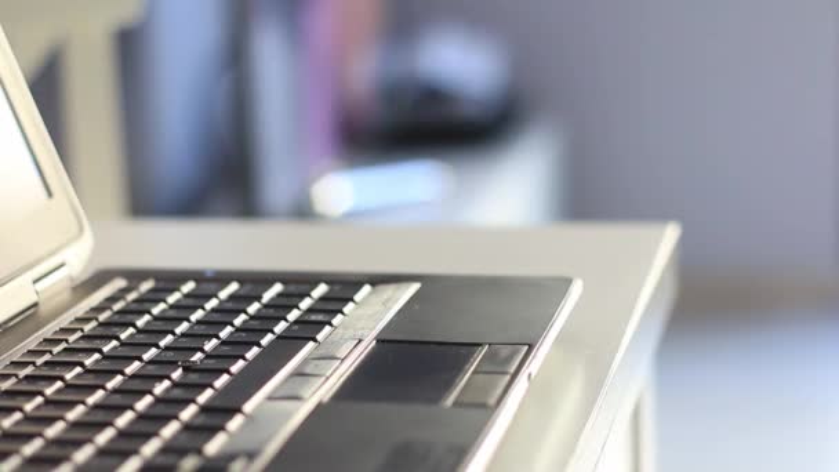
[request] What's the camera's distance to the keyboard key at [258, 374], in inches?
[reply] 34 inches
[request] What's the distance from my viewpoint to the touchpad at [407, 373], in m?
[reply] 0.87 metres
